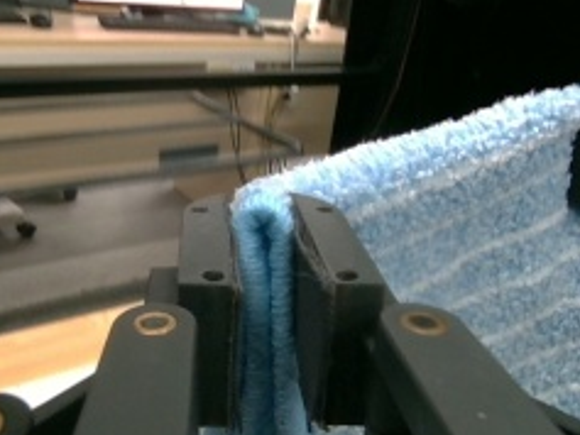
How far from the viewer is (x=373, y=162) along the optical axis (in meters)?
0.121

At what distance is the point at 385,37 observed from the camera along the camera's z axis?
151.1 centimetres

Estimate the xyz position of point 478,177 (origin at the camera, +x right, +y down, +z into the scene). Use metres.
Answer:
(0.046, -0.010, 0.141)

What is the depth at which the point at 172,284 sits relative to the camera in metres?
0.084

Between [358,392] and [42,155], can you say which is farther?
[42,155]

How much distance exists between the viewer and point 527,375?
15.5 centimetres

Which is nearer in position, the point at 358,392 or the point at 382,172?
the point at 358,392

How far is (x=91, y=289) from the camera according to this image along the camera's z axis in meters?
1.558

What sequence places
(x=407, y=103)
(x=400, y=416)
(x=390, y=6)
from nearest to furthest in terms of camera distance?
(x=400, y=416) → (x=390, y=6) → (x=407, y=103)

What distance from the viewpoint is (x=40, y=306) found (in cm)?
144.1

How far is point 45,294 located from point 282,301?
62.58 inches

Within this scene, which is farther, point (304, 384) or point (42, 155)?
point (42, 155)

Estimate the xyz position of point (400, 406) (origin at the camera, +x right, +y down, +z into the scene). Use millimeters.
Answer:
(13, 22, 66)

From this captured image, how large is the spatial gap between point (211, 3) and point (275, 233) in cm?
187.4

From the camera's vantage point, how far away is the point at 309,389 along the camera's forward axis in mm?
83

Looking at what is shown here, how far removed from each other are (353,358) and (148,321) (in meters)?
0.030

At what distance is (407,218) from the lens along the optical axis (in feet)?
0.412

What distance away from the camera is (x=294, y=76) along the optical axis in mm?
1351

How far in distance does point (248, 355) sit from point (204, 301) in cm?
1.8

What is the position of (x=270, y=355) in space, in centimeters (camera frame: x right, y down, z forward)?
(-0.4, 2.4, 9.2)

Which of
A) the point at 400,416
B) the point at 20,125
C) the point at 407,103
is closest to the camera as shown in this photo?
the point at 400,416

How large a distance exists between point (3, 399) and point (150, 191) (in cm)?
228.1

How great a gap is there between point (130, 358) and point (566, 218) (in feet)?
0.440
